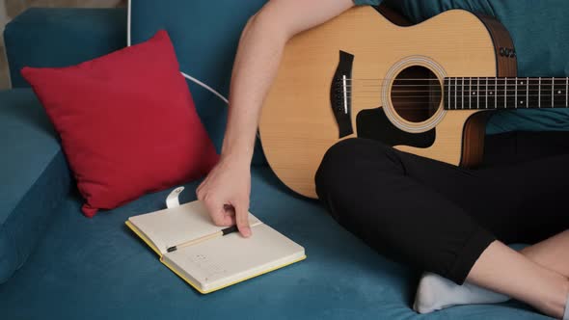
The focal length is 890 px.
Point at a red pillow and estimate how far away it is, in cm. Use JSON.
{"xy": [124, 123], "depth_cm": 176.9}
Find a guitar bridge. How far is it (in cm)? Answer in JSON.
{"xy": [342, 94], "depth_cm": 182.1}
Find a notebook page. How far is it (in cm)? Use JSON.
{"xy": [234, 257], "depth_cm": 154.5}
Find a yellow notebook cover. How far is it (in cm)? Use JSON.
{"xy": [214, 248], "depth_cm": 157.8}
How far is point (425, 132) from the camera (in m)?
1.745
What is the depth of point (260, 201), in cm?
181.4
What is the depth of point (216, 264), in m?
1.527
